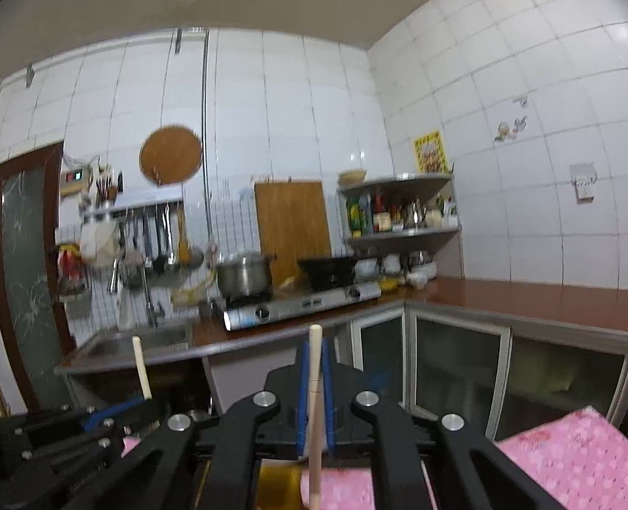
Prompt: From this vantage point, how far off is pixel column 223, row 382, in centimetres?
Response: About 91.4 cm from the camera.

Prompt: Guess how far pixel column 120, row 137 is from the lens. Answer in centimetres.
Response: Pixel column 120, row 137 sits about 119.4 cm away.

Prompt: Depth reading at pixel column 335, row 236, in centimetres?
Response: It's roughly 175.1 cm from the lens.

Prompt: Nearer to camera: pixel column 391, row 115, or pixel column 533, row 158?
Response: Pixel column 533, row 158.

Prompt: Give an estimate of the distance between pixel column 287, row 311 and pixel column 120, row 137. Answer in centimetres.
Response: Roughly 135.2 cm in a straight line.

Prompt: Quick one: depth of pixel column 449, row 189, in centimetres?
Response: 154.0 cm or so.

Prompt: How far is pixel column 287, row 311 from where the picture was taken, in centimetres?
Response: 106.1 cm from the camera.

Prompt: How far do you reckon pixel column 223, row 382 is from pixel column 533, row 158, in centimetres?
Response: The distance is about 173.8 cm.

